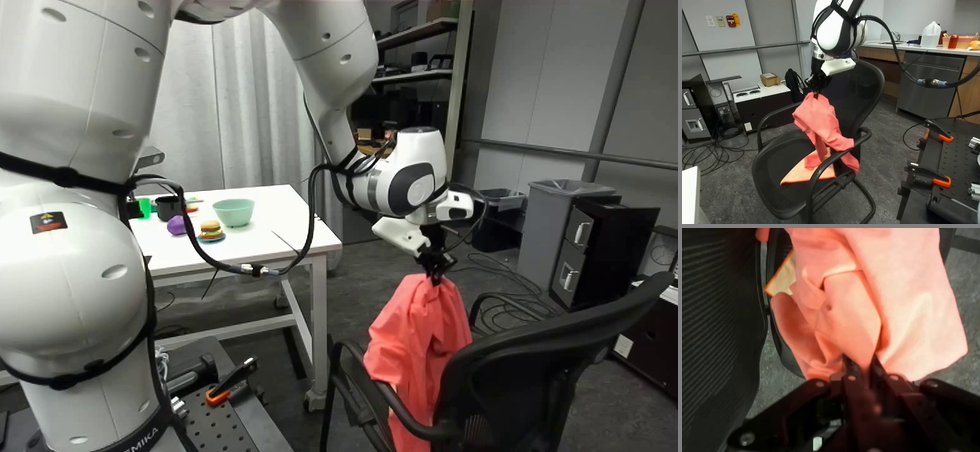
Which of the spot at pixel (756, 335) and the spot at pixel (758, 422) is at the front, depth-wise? The spot at pixel (758, 422).
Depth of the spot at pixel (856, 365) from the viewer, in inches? About 5.9 inches.
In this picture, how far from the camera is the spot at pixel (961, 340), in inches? About 7.3 inches.
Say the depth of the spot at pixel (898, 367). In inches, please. About 6.5 inches.
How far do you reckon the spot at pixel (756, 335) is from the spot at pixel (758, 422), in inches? About 20.0 inches.
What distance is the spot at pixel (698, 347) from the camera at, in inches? About 12.5 inches.
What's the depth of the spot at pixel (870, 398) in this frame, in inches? About 4.1 inches.
